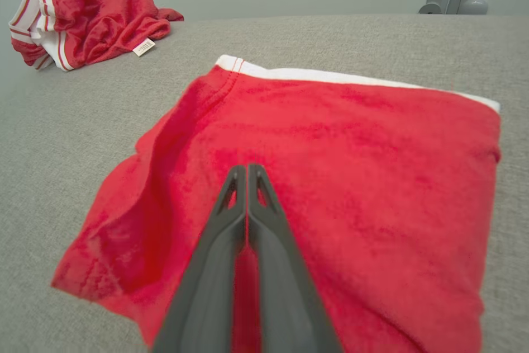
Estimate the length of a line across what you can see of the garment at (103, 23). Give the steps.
Real size ≈ 21.4 cm
Edge pixels: (12, 18), (169, 28)
Size in the image = √((169 − 12)² + (28 − 18)²) = 157 px
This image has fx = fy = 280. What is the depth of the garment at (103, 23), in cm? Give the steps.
Distance = focal length × real size / size in the image = 280 × 21.4 / 157 = 38.2 cm
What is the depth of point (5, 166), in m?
0.272
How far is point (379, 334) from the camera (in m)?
0.088
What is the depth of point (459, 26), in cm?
23.5
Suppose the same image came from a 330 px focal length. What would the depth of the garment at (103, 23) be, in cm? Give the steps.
Distance = focal length × real size / size in the image = 330 × 21.4 / 157 = 45.0 cm
